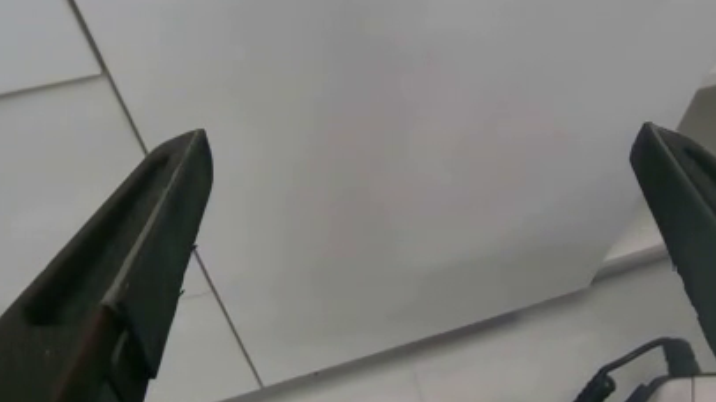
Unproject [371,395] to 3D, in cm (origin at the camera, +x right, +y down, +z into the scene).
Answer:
(1.7, 23.0, 69.0)

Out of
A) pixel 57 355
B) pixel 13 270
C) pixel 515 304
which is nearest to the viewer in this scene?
pixel 57 355

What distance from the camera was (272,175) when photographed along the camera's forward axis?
13.50 inches

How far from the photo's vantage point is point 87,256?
9.1 centimetres

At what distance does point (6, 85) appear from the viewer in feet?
0.808

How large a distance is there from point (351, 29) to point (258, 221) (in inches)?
5.86

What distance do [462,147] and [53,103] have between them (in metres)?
0.237

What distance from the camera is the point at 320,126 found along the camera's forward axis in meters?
0.323

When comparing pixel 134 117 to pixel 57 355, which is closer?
pixel 57 355

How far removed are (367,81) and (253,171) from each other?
0.086m

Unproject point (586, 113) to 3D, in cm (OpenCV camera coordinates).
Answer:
(15.9, -6.1, 39.1)

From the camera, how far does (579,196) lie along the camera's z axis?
0.479 metres

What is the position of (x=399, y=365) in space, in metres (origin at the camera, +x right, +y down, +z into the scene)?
(0.052, 0.200, 0.708)

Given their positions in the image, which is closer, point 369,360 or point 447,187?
point 447,187

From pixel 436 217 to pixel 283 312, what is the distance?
5.94 inches

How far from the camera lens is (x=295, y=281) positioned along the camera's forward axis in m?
0.446

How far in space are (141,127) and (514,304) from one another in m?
0.464

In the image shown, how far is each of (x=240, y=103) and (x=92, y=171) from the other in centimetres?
8.5

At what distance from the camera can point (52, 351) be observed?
0.249 feet

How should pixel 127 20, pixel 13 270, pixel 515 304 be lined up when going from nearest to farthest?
pixel 127 20
pixel 13 270
pixel 515 304

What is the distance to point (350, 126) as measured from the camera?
1.082ft

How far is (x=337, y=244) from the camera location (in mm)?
424
